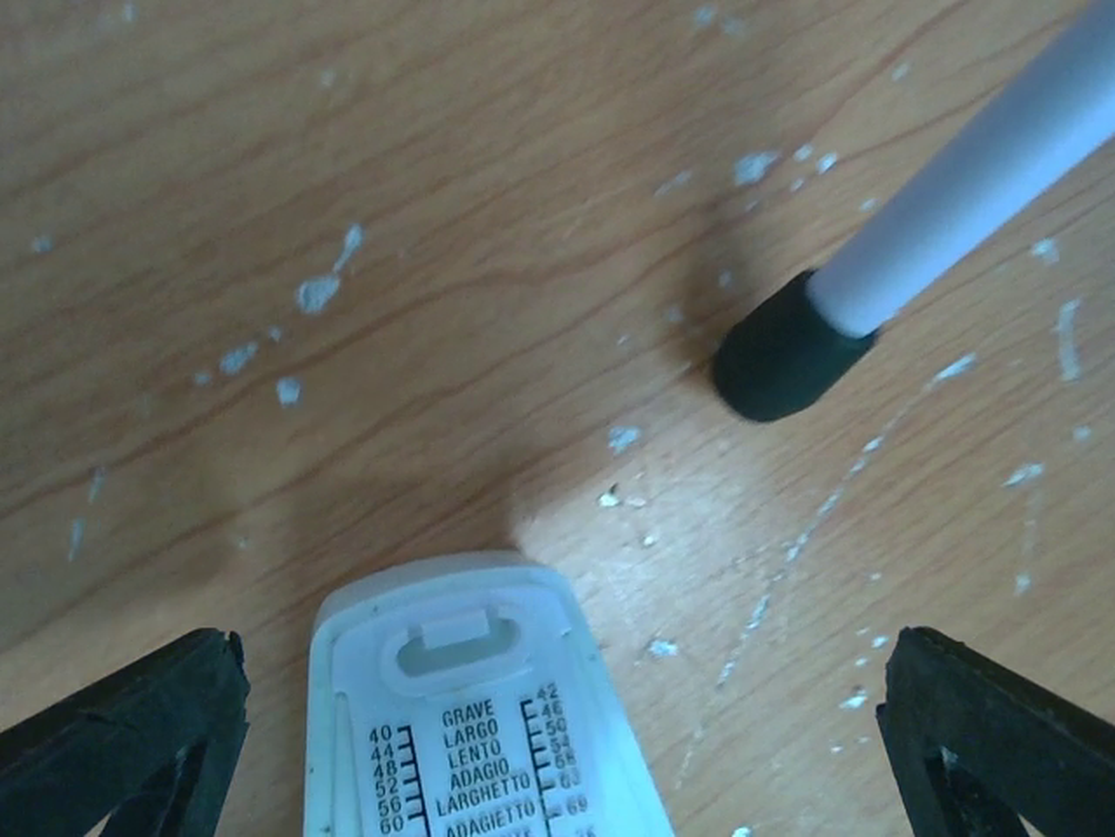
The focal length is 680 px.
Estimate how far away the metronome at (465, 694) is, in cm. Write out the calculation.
True span ~ 4.5 cm
Edges: (307, 694), (617, 694)
Span in the image = 617 - 307 = 310 px
Depth = focal length * true span / span in the image = 680 * 4.5 / 310 = 9.9 cm
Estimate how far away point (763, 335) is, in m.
0.115
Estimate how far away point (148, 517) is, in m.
0.106
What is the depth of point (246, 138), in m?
0.101
